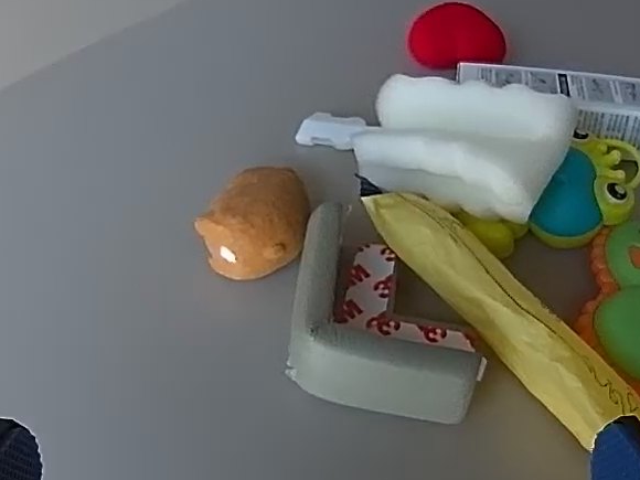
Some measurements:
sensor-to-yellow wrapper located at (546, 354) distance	0.186 m
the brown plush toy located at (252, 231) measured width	0.040 m
